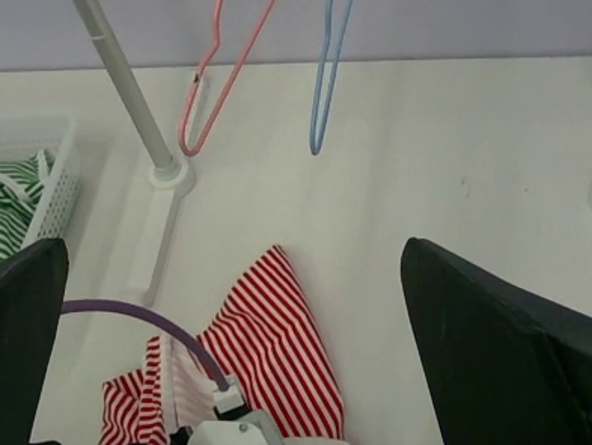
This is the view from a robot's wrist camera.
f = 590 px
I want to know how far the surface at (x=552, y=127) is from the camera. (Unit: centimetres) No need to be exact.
71 centimetres.
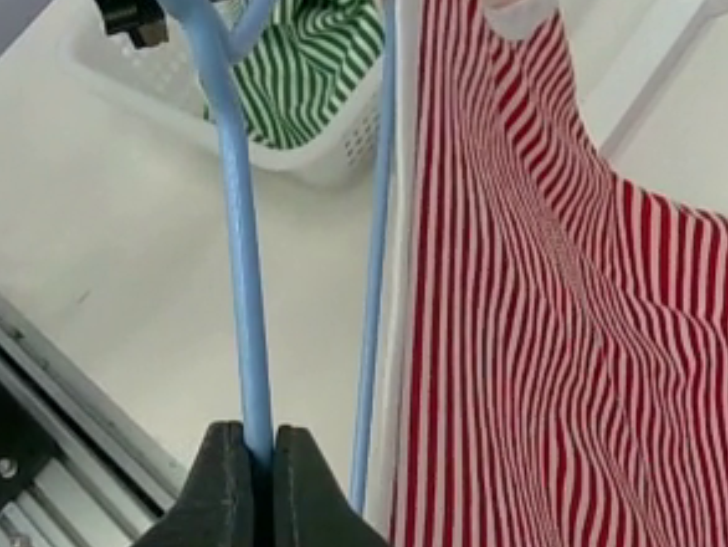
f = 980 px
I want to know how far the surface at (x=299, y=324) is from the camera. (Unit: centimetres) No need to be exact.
66 centimetres.
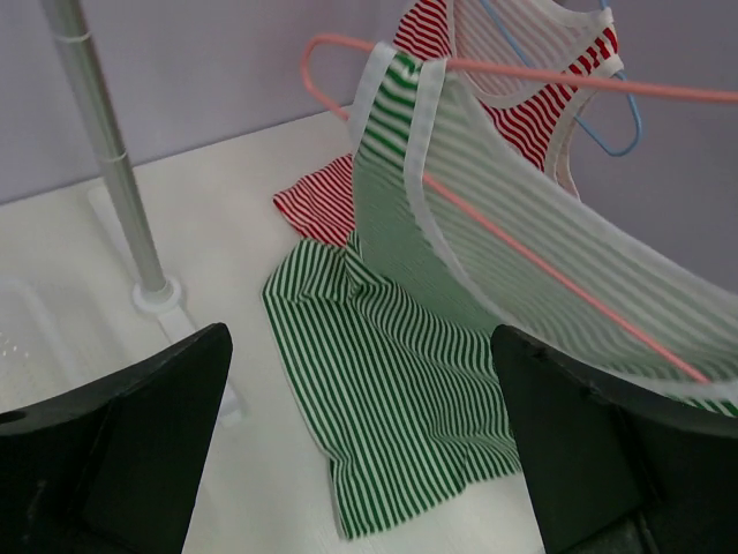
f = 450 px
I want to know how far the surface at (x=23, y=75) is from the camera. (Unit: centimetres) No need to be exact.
47 centimetres.
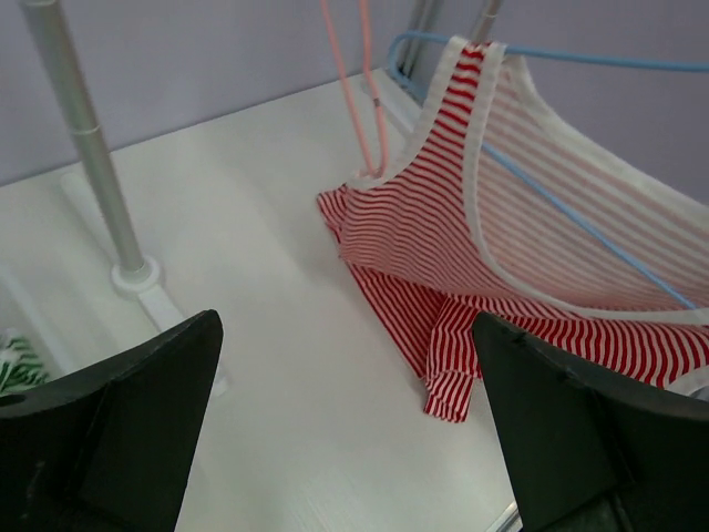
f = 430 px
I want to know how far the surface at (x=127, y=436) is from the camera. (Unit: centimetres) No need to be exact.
9 centimetres.
